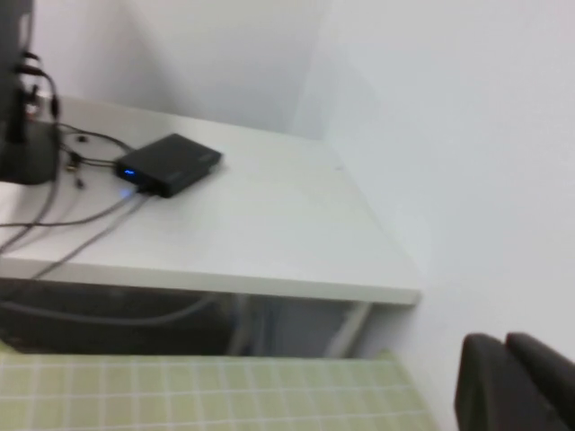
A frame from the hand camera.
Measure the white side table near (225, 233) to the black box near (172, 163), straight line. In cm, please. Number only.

18.8

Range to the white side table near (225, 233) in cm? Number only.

90.9

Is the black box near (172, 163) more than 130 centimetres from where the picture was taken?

no

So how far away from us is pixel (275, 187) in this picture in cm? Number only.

110.5

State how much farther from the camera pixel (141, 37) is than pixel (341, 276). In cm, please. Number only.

50.6

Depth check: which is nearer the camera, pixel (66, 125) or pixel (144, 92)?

pixel (66, 125)

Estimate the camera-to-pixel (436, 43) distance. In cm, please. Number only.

96.9

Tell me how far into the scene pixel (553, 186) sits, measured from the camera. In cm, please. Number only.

69.8

